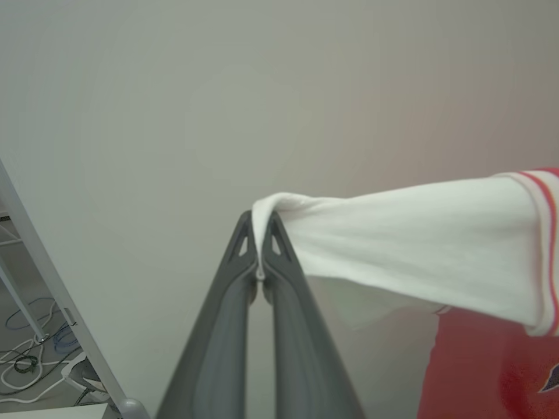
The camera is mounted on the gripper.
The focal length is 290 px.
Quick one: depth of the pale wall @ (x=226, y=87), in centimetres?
27.4 centimetres or so.

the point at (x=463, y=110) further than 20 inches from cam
No.

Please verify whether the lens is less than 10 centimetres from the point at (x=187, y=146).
No.

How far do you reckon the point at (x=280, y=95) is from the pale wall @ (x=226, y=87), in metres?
approx 0.054 metres

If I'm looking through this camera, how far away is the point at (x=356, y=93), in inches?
Looks like 11.2 inches.

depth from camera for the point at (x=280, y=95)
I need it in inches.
Its depth is about 11.1 inches.

